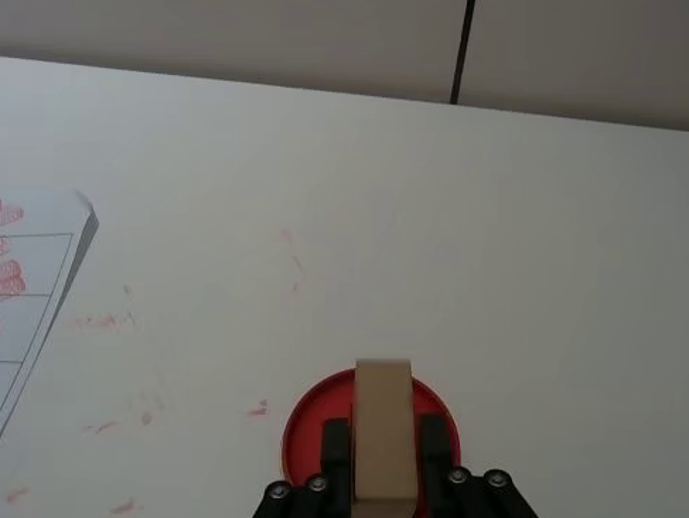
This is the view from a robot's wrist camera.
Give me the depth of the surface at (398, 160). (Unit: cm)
approx. 29.5 centimeters
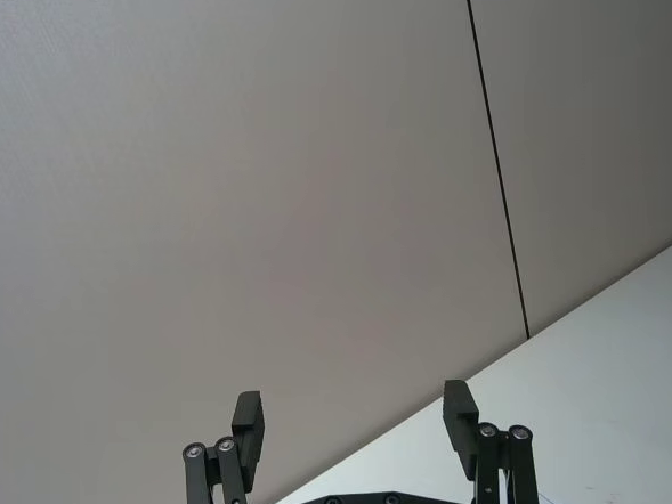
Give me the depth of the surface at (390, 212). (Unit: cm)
approx. 41.0 centimeters
